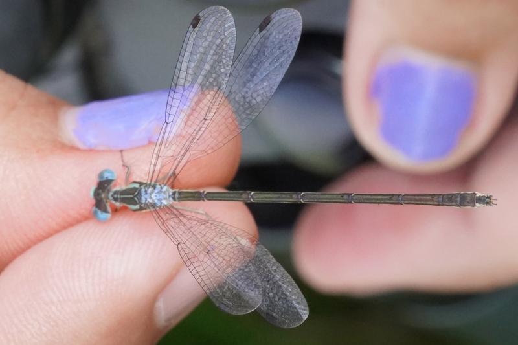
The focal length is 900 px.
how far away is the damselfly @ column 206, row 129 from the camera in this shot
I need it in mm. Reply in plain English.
It's 96 millimetres away.

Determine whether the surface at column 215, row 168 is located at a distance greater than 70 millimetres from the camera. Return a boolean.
true

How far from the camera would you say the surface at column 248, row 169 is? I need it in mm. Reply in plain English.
Looks like 120 millimetres.

